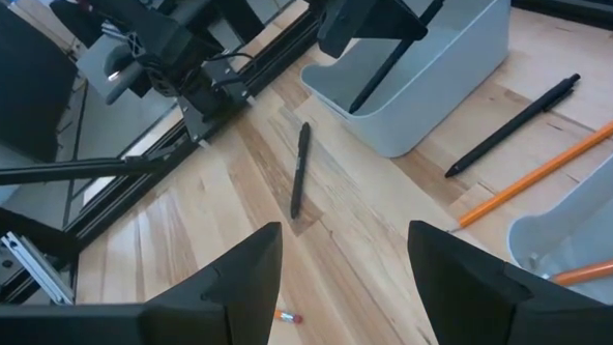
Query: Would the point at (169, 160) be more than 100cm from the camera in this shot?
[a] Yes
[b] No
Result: b
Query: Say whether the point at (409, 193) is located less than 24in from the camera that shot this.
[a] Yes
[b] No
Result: a
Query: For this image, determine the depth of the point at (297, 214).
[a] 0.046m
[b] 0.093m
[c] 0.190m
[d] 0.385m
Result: d
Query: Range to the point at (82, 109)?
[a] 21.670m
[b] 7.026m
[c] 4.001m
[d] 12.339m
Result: c
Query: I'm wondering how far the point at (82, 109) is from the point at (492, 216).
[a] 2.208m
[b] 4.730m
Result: b
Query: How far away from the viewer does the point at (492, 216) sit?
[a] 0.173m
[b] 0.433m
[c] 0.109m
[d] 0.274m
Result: d
